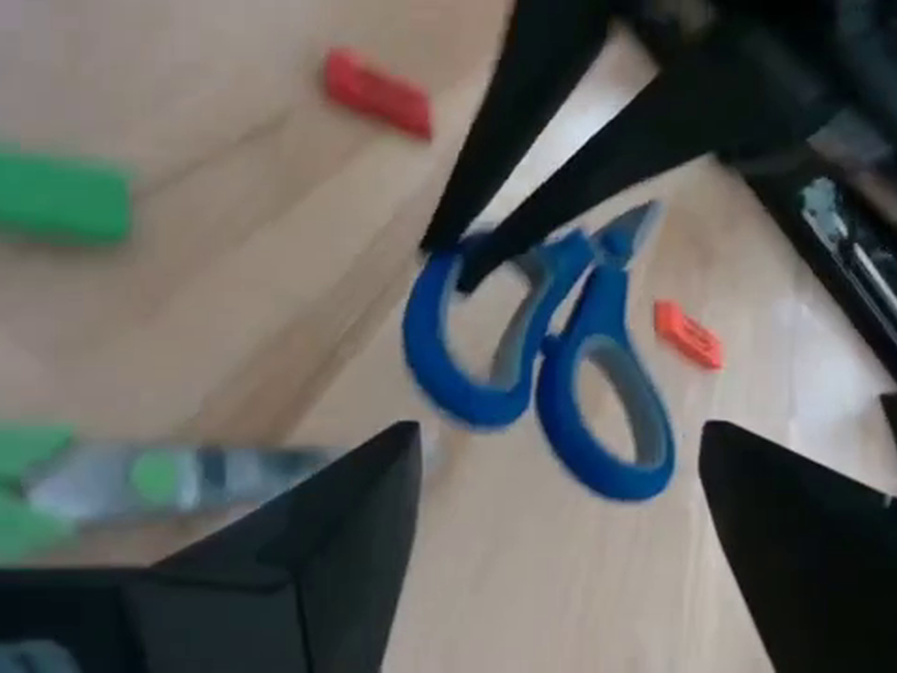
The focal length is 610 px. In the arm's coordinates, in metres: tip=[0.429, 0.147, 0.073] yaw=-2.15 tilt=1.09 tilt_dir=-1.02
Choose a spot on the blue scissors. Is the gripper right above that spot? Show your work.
Blue scissors: pixel (552, 352)
Where the gripper would land: (348, 536)
Error right in the image ≈ 0.014 m
Error up in the image ≈ 0.031 m
Image right, in the arm's axes = (cos(yaw), sin(yaw)) = (cos(-2.15), sin(-2.15)) = (-0.547, -0.837)
Image up, in the arm's axes = (-sin(yaw), cos(yaw)) = (0.837, -0.547)
Move = error right · image right + error up · image up = 0.014 · (-0.547, -0.837) + 0.031 · (0.837, -0.547) = (0.018, -0.029) m
Target = tip + move = (0.429, 0.147) + (0.018, -0.029) = (0.447, 0.118) m
Length of the move = √(0.018² + (-0.029)²) = 0.034 m
Lined up (within 0.02 m)? 0.034 ≥ 0.02, so no
